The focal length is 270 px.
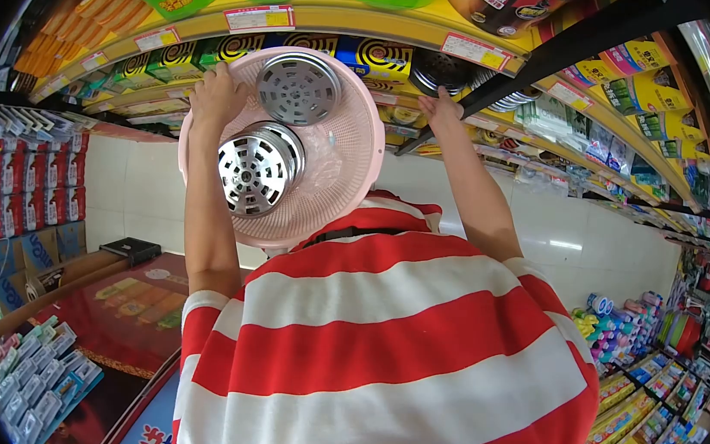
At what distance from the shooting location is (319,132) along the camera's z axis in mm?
466

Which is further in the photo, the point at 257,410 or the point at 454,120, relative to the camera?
the point at 454,120

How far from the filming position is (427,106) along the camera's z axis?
0.486 m

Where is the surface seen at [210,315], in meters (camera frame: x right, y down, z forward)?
(-0.146, 0.092, 0.226)

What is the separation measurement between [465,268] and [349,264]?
114mm

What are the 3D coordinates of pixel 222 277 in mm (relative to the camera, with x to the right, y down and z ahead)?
(-163, 67, 291)

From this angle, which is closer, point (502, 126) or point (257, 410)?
point (257, 410)

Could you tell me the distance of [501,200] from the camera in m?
0.344

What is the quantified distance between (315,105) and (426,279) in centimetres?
33.2

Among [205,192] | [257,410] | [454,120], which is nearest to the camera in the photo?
[257,410]

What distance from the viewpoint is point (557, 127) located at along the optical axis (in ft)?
1.532

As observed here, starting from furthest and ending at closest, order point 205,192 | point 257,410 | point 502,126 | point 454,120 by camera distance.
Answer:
point 502,126 → point 454,120 → point 205,192 → point 257,410

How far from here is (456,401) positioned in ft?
0.432

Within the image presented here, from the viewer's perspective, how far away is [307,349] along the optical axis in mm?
184

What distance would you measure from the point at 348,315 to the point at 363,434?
0.337ft

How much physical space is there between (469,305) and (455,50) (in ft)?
1.003

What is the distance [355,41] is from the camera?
1.306 feet

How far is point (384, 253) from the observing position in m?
0.270

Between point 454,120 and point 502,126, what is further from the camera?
point 502,126

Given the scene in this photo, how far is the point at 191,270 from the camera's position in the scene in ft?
0.922

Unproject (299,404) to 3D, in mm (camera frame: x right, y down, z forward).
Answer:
(-39, 123, 147)

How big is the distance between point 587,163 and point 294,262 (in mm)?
811

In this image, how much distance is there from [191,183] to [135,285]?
3.421 feet
